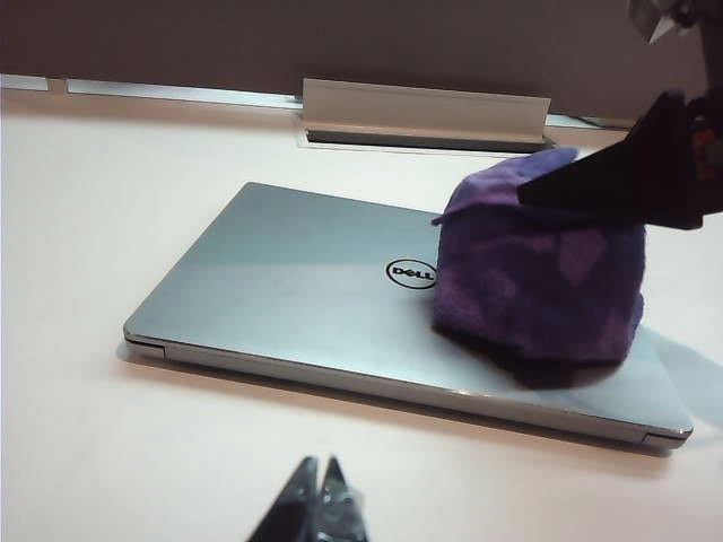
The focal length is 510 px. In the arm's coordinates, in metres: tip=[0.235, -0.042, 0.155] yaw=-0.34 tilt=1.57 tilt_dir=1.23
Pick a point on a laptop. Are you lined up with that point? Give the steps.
Laptop: pixel (305, 287)
Where the gripper would land, going straight down: below the picture
Error right in the picture: about -0.028 m
Error up in the picture: about 0.231 m
Picture right, in the arm's axes = (cos(yaw), sin(yaw)) = (cos(-0.34), sin(-0.34)) = (0.943, -0.333)
Picture up, in the arm's axes = (-sin(yaw), cos(yaw)) = (0.333, 0.943)
Move = error right * picture right + error up * picture up = -0.028 * (0.943, -0.333) + 0.231 * (0.333, 0.943) = (0.051, 0.227) m
New position = tip + move = (0.235, -0.042) + (0.051, 0.227) = (0.286, 0.185) m
Distance to move = sqrt(0.051^2 + 0.227^2) = 0.233 m
Lined up (within 0.02 m)? 0.233 >= 0.02, so no
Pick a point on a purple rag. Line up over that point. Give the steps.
Purple rag: pixel (538, 281)
Where the gripper would land, going straight down: below the picture
Error right in the picture: about 0.110 m
Error up in the picture: about 0.192 m
Picture right, in the arm's axes = (cos(yaw), sin(yaw)) = (cos(-0.34), sin(-0.34)) = (0.943, -0.333)
Picture up, in the arm's axes = (-sin(yaw), cos(yaw)) = (0.333, 0.943)
Move = error right * picture right + error up * picture up = 0.110 * (0.943, -0.333) + 0.192 * (0.333, 0.943) = (0.168, 0.144) m
New position = tip + move = (0.235, -0.042) + (0.168, 0.144) = (0.403, 0.102) m
Distance to move = sqrt(0.168^2 + 0.144^2) = 0.221 m
Lined up already (within 0.02 m)? 0.221 >= 0.02, so no
